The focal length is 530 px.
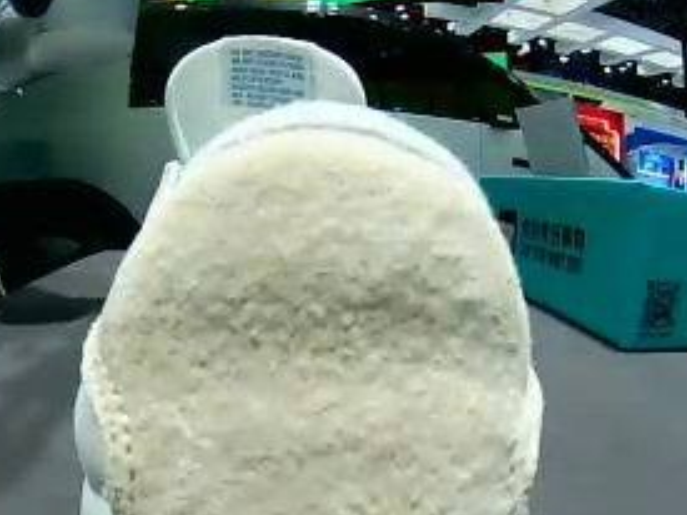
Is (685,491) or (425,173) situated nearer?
(425,173)

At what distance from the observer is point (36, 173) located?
7.827 ft

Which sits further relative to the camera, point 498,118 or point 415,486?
point 498,118

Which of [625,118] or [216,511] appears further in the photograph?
[625,118]

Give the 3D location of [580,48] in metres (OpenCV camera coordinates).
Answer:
(3.468, -3.166, 6.810)

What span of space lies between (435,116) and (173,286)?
2755 mm

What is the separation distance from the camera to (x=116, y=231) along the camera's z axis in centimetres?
248.4

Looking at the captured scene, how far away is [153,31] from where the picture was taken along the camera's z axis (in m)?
2.390

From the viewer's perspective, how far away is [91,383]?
6.2 centimetres

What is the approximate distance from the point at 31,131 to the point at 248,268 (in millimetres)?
2872

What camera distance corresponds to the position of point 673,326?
39.9cm

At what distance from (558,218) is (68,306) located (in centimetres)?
51.6

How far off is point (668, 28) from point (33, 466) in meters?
8.525

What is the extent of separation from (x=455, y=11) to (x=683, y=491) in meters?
7.362

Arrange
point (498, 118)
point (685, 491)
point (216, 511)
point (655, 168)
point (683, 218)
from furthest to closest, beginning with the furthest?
point (655, 168)
point (498, 118)
point (683, 218)
point (685, 491)
point (216, 511)

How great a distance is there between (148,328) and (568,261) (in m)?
0.497

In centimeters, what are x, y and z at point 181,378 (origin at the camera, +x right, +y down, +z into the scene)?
(-2.0, 1.5, 6.2)

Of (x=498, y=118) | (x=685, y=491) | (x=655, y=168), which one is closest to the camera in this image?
(x=685, y=491)

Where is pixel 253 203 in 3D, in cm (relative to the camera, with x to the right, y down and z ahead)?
(-1.1, -0.7, 6.7)

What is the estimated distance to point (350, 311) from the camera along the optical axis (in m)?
0.065

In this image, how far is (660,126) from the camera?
6.621 metres

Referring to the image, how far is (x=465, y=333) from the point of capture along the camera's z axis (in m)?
0.067

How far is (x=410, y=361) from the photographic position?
0.065 metres
